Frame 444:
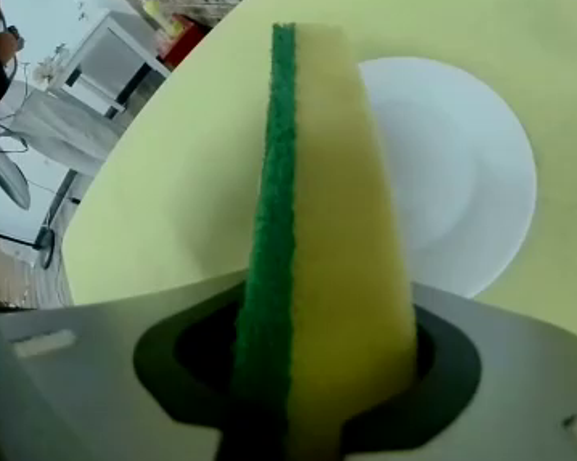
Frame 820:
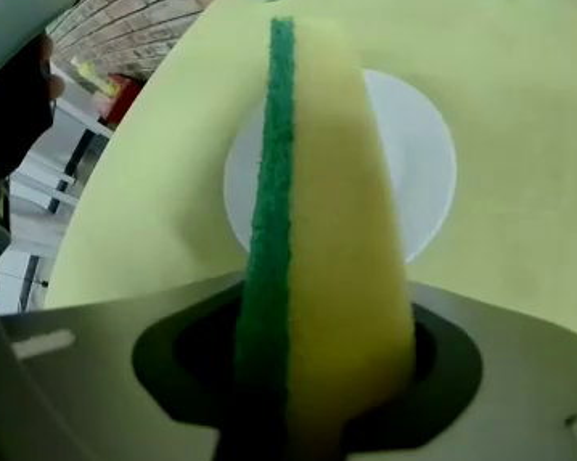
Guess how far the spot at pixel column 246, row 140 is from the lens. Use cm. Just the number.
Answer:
17.7
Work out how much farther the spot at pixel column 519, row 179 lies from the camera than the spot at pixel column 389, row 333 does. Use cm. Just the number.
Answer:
3.1
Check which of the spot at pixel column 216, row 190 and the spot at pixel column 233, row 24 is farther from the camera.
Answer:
spot at pixel column 233, row 24
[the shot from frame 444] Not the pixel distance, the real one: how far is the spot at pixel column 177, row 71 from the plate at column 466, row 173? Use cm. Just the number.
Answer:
31.5
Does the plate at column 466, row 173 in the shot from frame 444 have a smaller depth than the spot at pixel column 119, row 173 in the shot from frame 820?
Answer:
Yes
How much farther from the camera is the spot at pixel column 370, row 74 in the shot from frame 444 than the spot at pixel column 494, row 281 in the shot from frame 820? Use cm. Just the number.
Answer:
2.1
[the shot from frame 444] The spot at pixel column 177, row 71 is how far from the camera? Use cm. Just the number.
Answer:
24.2
